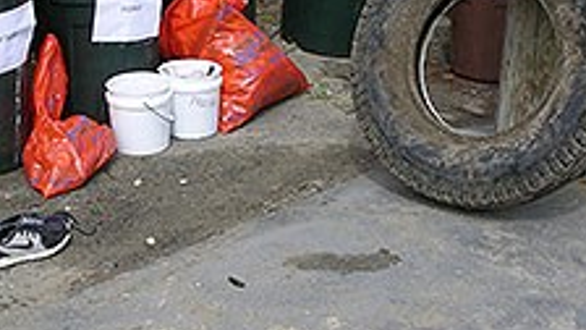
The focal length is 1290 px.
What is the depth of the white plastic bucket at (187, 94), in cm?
475.0
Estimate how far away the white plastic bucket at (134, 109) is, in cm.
458.6
